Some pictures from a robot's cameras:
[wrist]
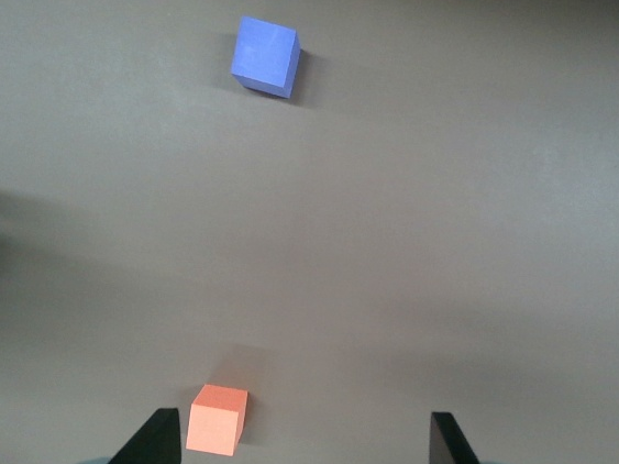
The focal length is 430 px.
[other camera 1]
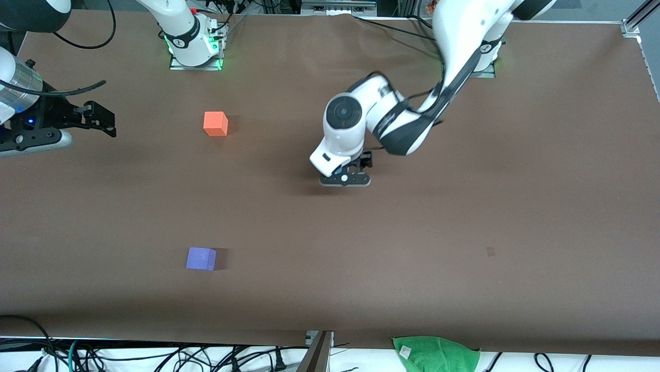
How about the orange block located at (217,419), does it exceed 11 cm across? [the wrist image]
No.
